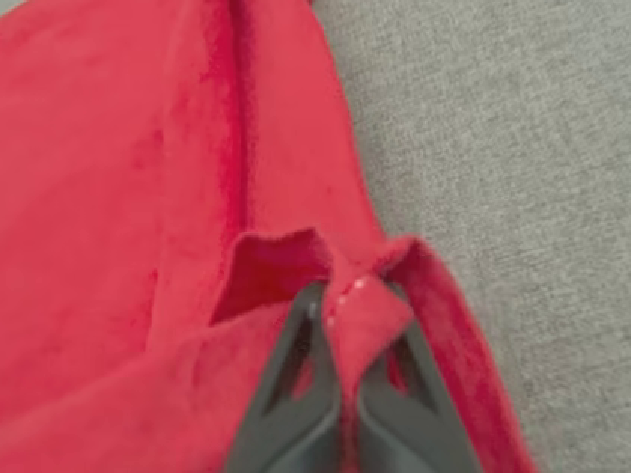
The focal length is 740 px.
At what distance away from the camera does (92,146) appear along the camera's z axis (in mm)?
207

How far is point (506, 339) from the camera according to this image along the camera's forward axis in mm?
139

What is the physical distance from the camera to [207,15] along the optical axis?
193 mm

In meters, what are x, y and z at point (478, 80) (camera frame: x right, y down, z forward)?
(0.039, -0.037, 0.175)

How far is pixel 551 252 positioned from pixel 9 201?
145 millimetres

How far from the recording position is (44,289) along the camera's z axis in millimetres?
185

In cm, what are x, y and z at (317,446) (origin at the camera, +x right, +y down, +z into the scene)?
(0.0, 2.2, 7.6)

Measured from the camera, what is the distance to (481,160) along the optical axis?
163mm

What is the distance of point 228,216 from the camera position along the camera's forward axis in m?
0.167

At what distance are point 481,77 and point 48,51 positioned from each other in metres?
0.144

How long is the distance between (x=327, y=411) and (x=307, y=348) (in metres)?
0.014

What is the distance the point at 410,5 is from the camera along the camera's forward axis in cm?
20.0

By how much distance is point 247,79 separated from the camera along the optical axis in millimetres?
189

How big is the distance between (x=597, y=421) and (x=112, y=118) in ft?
0.493

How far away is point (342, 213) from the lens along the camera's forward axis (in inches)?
5.99

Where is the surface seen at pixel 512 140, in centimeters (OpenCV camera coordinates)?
(4.3, -2.1, 16.2)
